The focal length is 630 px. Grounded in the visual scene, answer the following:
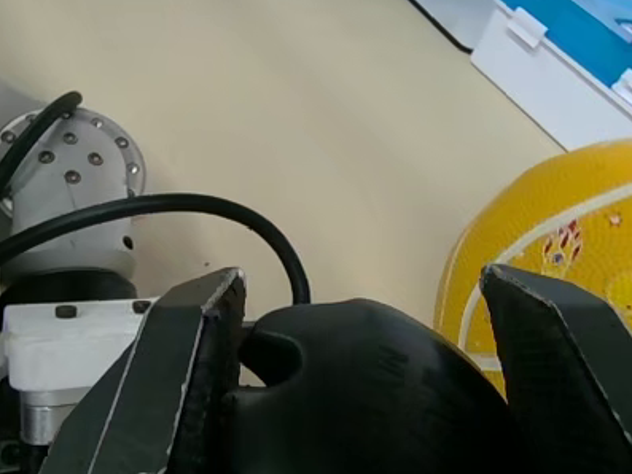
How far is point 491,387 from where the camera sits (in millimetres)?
86

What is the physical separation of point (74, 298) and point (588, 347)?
0.586ft

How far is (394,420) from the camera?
74 millimetres

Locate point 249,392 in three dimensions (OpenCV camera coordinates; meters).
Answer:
(-0.009, 0.020, 0.082)

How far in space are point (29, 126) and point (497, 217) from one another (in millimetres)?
185

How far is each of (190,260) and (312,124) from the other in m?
0.182

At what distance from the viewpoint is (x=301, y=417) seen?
7.3 centimetres

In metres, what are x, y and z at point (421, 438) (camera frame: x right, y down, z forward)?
(0.012, 0.024, 0.074)

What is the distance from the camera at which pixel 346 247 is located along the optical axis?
0.384 m

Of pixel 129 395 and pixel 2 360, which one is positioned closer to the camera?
pixel 129 395

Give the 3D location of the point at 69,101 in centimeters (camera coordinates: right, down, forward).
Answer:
(-9.7, -5.3, 24.1)

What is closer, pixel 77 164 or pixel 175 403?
pixel 175 403

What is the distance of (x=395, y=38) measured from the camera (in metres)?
0.636

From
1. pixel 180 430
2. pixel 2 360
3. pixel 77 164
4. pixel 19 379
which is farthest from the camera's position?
pixel 77 164

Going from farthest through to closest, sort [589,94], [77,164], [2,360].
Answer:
1. [589,94]
2. [77,164]
3. [2,360]

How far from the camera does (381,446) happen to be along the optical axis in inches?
2.82

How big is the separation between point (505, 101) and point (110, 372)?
0.602m

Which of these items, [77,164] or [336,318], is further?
[77,164]

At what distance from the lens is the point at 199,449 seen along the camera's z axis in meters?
0.068

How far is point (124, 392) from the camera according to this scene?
67 mm

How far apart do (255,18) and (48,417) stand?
483mm

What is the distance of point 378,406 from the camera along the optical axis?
0.075m

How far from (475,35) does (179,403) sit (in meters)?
0.706
